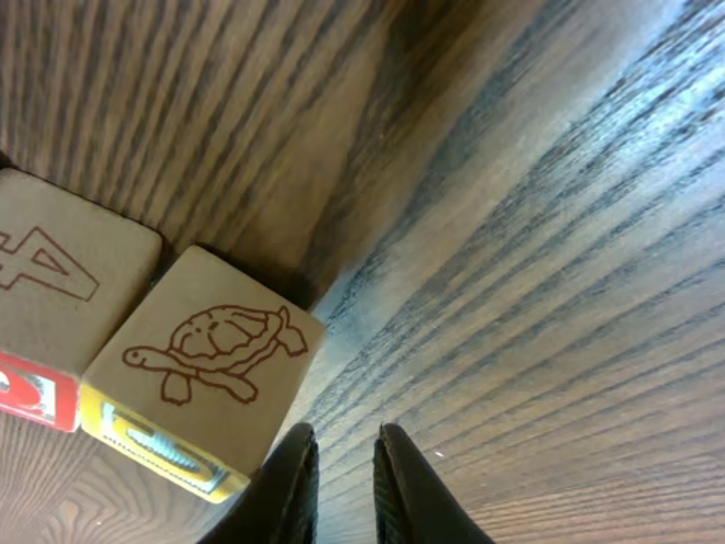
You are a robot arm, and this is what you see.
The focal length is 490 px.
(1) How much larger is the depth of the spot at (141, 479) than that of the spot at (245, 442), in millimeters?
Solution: 145
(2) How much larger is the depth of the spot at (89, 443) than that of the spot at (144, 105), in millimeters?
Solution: 123
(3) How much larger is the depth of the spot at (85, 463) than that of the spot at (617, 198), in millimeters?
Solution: 148
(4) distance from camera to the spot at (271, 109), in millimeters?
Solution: 66
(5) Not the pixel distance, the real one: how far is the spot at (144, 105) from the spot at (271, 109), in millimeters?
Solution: 19
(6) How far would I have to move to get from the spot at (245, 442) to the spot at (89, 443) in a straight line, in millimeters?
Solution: 156
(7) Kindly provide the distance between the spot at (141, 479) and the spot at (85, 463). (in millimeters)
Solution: 26
